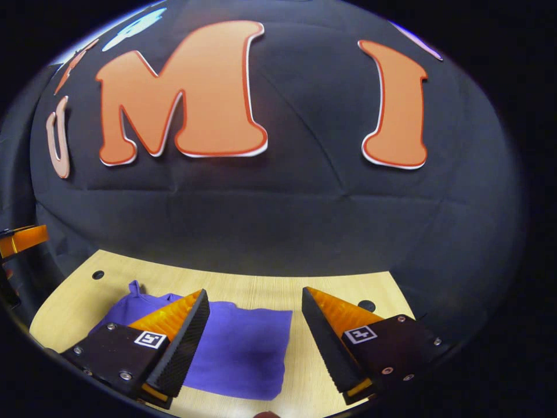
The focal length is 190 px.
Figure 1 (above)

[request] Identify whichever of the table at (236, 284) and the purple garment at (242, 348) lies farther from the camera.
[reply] table
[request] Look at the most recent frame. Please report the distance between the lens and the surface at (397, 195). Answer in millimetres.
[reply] 324
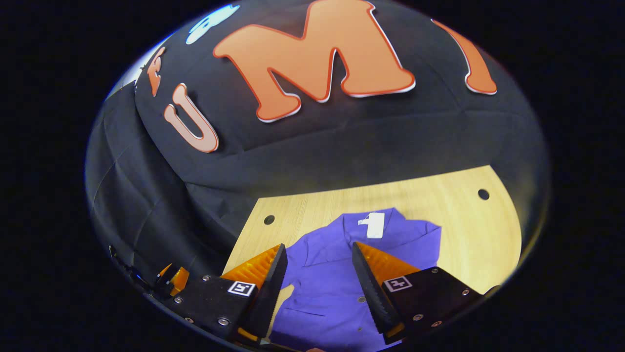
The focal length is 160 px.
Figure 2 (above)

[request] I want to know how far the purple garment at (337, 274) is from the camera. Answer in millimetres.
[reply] 330
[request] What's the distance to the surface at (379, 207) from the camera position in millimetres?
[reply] 485
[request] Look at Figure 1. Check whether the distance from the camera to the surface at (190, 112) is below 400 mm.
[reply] Yes.
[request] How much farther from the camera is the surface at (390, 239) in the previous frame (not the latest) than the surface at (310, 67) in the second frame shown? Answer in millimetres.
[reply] 181
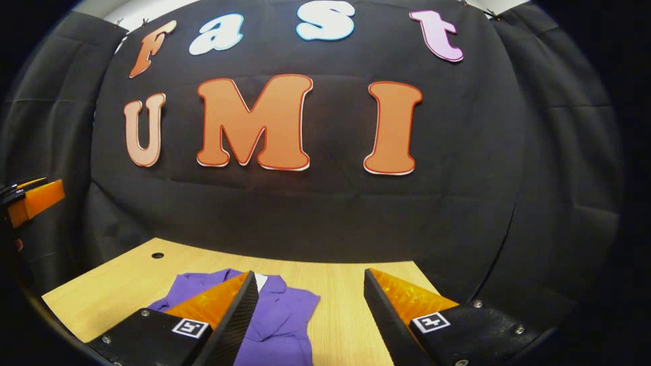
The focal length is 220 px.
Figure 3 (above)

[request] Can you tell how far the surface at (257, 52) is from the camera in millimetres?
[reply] 499
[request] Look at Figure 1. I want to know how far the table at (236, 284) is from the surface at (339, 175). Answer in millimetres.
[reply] 404
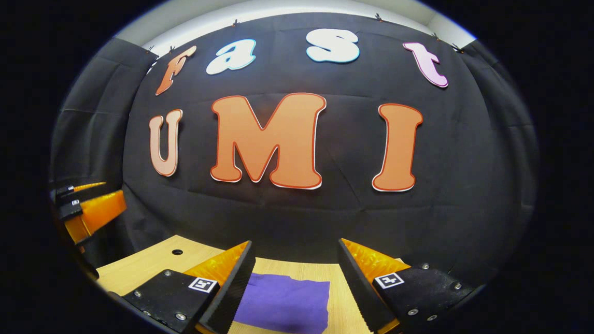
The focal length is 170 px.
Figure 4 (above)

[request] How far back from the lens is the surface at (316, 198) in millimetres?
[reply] 479
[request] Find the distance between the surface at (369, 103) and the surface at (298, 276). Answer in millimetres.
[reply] 685
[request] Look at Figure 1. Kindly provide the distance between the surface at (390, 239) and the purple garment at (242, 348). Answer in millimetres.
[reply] 437
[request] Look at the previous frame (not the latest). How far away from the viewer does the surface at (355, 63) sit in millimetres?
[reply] 507
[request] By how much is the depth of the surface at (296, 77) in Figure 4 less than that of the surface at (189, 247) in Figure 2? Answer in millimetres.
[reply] 283
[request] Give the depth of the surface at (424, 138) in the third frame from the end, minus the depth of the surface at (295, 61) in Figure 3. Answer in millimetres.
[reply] -179
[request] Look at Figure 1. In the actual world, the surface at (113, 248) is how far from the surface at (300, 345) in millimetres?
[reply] 668
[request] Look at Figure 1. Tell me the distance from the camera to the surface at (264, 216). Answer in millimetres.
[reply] 354
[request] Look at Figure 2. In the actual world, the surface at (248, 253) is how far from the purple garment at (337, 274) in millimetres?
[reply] 344
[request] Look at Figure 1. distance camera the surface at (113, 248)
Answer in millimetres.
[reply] 445
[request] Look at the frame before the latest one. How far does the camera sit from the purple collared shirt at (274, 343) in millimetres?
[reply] 308
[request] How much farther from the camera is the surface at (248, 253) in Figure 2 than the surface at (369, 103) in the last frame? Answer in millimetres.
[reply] 80
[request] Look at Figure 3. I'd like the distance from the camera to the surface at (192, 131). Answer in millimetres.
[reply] 557
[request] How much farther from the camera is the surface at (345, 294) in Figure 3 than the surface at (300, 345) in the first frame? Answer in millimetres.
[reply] 251
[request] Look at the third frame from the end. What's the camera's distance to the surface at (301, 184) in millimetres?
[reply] 589
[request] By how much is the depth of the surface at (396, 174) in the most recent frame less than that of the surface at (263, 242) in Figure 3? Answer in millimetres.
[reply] 267
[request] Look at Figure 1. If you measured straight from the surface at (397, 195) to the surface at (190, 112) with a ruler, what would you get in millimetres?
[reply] 406
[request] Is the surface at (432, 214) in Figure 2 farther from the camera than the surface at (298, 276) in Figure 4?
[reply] No.
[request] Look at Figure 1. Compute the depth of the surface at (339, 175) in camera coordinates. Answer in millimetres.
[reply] 299
